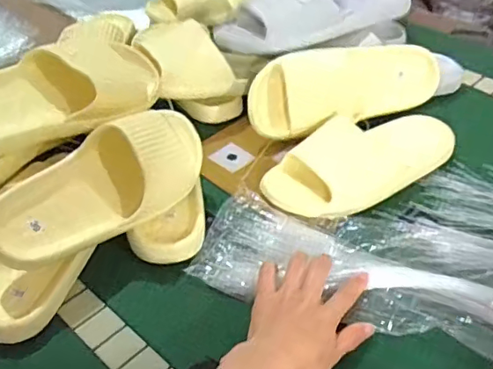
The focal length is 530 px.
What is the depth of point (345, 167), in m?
0.590
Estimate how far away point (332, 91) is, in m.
0.649
